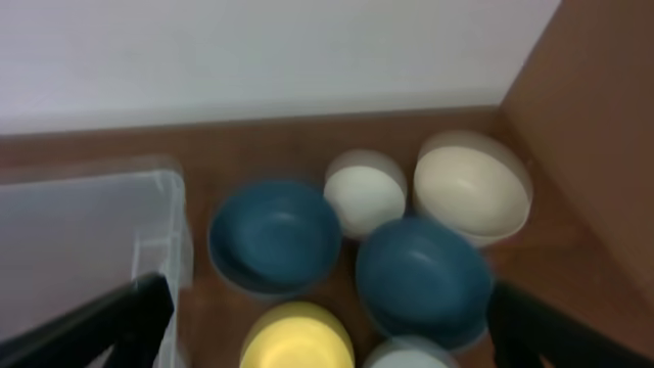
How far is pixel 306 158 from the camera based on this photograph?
0.558m

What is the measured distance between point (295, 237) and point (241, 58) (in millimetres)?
291

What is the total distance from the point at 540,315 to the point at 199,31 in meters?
0.524

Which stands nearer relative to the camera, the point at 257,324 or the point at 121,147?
the point at 257,324

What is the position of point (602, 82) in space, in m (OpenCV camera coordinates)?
(0.412, -0.149, 0.486)

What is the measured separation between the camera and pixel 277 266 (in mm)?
446

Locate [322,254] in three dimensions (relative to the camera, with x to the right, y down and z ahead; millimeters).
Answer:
(-2, 98, 454)

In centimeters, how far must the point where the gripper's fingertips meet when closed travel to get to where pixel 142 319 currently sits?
4.7

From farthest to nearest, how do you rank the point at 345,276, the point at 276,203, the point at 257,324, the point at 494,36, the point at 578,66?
the point at 494,36 > the point at 578,66 > the point at 276,203 > the point at 345,276 > the point at 257,324

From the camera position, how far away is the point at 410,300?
430 millimetres

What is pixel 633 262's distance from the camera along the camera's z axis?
474 millimetres

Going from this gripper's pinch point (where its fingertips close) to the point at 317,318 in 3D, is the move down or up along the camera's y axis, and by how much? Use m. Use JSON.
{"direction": "down", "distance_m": 0.125}

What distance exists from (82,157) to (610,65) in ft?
2.673

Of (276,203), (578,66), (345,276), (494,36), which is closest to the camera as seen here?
(345,276)

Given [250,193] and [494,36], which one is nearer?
[250,193]

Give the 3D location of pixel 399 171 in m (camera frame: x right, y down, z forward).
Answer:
(0.124, -0.019, 0.551)

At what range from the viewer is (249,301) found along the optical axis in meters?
0.417

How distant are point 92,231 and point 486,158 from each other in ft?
1.865

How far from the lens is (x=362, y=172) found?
531mm

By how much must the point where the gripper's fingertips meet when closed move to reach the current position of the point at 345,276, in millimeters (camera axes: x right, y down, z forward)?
(30, 91, 350)

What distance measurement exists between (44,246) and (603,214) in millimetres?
801

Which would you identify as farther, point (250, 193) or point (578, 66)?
point (578, 66)

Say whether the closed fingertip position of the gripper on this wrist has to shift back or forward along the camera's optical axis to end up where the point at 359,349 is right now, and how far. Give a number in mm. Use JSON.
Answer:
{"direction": "forward", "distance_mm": 299}

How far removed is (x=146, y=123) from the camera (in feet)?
1.899

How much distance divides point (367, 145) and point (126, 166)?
39.8 centimetres

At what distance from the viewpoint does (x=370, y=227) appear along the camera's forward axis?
0.489m

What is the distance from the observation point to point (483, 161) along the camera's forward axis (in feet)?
1.696
